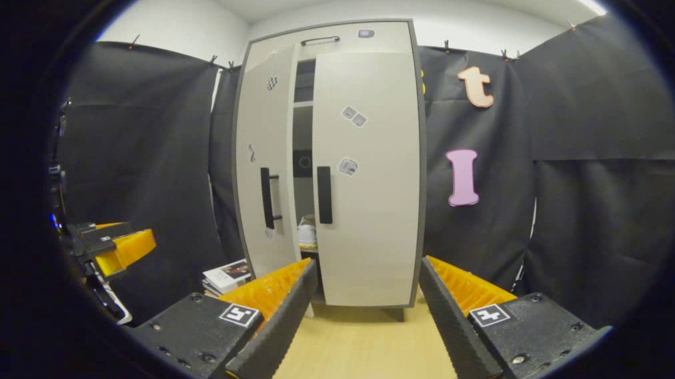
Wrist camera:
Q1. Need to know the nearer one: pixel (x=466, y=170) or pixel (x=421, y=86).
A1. Pixel (x=421, y=86)

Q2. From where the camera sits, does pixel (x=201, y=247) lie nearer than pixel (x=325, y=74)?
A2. No

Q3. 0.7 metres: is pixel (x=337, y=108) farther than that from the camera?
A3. No

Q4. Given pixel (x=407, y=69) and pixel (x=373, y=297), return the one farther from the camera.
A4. Pixel (x=373, y=297)

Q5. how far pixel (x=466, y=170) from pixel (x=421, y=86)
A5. ~0.642 metres

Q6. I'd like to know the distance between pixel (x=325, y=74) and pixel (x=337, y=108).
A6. ~0.115 metres

